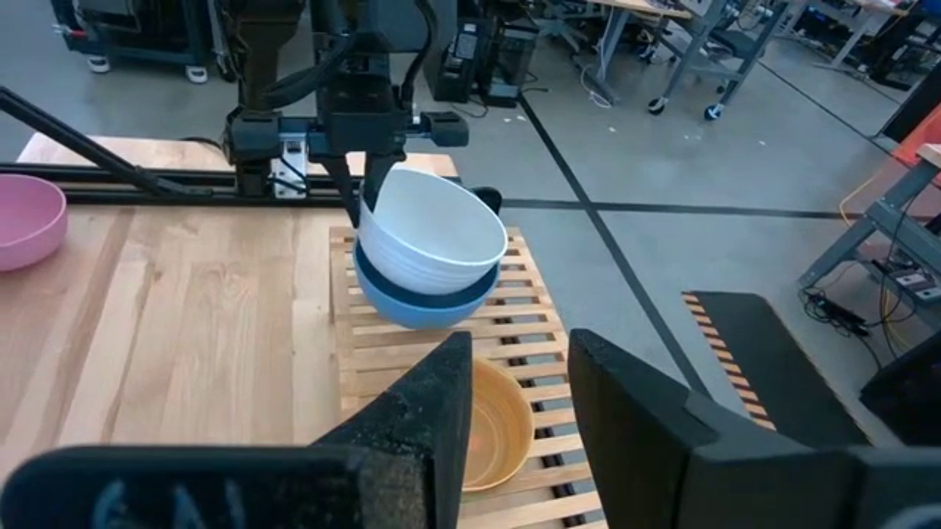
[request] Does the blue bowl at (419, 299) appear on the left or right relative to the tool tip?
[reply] left
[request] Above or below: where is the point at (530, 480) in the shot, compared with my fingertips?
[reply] below
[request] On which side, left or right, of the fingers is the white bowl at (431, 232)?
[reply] left
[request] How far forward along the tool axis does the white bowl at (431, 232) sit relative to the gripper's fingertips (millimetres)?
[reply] 392 mm
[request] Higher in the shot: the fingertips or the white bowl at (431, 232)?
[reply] the white bowl at (431, 232)
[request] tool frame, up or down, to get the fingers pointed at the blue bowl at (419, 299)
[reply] down
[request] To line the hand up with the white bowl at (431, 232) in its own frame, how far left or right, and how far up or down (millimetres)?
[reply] 54 mm left; 88 mm down
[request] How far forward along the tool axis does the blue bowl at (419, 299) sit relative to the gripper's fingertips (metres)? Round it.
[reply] 0.30 m
